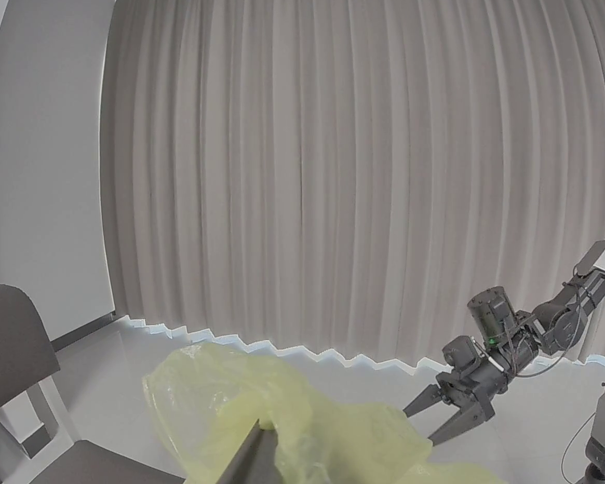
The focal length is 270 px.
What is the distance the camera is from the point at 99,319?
1.73 m

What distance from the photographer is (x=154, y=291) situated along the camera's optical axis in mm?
1779

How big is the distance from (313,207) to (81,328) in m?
1.88

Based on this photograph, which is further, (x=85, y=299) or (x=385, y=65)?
(x=85, y=299)

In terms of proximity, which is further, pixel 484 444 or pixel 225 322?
pixel 225 322

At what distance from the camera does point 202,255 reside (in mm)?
1677

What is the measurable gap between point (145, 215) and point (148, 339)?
0.89 meters

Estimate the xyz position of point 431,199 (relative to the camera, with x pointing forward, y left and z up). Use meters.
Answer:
(1.319, -0.663, 0.227)

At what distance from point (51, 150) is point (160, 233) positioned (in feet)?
3.24

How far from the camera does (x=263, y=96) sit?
147.0 centimetres

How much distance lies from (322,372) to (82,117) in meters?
2.45

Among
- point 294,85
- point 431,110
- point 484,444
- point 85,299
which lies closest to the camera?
point 484,444

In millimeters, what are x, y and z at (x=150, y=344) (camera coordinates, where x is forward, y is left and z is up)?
(1597, 1048, -694)

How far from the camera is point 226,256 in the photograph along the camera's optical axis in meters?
1.66

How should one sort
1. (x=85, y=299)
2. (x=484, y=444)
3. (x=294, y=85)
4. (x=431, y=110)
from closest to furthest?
(x=484, y=444)
(x=431, y=110)
(x=294, y=85)
(x=85, y=299)

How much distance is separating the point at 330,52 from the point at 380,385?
1.83 meters

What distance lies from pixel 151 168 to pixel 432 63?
1825 millimetres

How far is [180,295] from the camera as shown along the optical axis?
1744 mm

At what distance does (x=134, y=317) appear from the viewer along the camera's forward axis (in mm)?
1873

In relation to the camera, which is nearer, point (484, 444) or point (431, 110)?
point (484, 444)

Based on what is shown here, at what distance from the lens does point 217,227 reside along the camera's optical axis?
1.62m

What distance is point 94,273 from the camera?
1702 millimetres

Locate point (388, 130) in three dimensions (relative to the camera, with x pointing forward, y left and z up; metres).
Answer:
(1.334, -0.446, 0.581)
